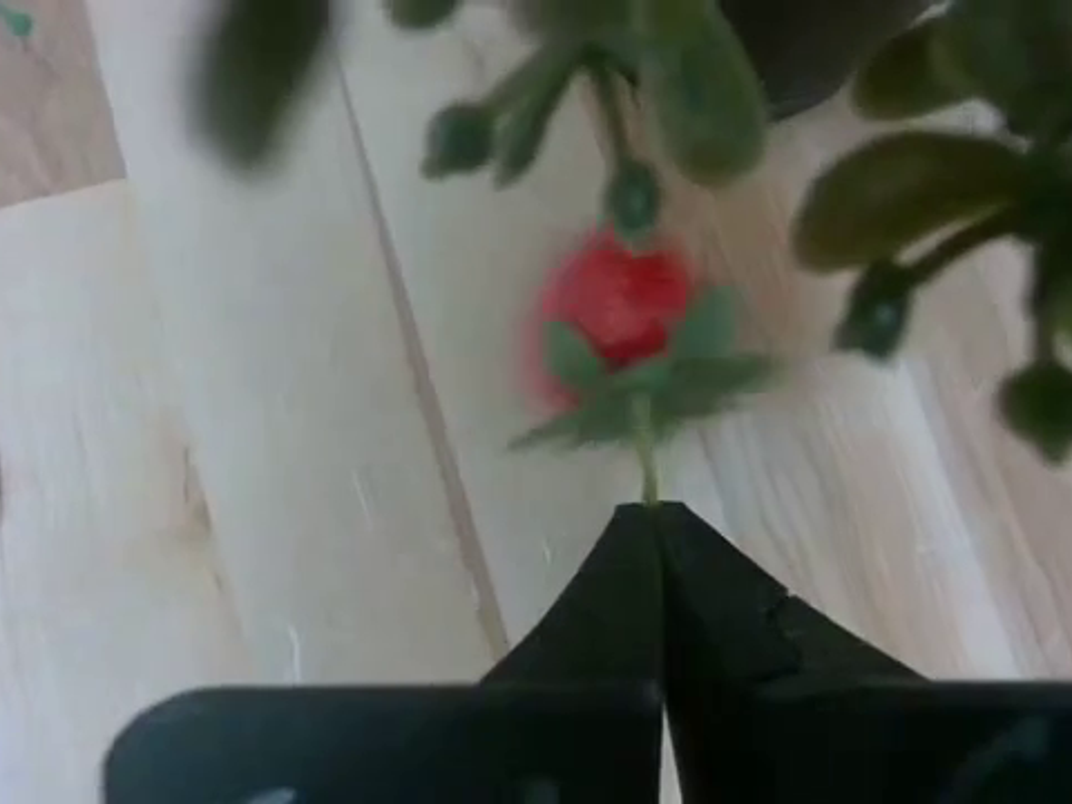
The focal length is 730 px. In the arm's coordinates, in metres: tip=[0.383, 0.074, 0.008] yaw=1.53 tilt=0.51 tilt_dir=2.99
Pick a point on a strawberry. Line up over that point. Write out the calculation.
Strawberry: pixel (619, 309)
Spot straight below the gripper: (631, 527)
Error right in the picture ~ -0.002 m
Error up in the picture ~ 0.040 m
Picture right, in the arm's axes = (cos(yaw), sin(yaw)) = (cos(1.53), sin(1.53)) = (0.041, 0.999)
Picture up, in the arm's axes = (-sin(yaw), cos(yaw)) = (-0.999, 0.041)
Move = error right * picture right + error up * picture up = -0.002 * (0.041, 0.999) + 0.040 * (-0.999, 0.041) = (-0.040, 0.000) m
Target = tip + move = (0.383, 0.074) + (-0.040, 0.000) = (0.343, 0.074) m
Distance to move = sqrt((-0.040)**2 + 0.000**2) = 0.040 m
Lined up already (within 0.02 m)? 0.040 >= 0.02, so no
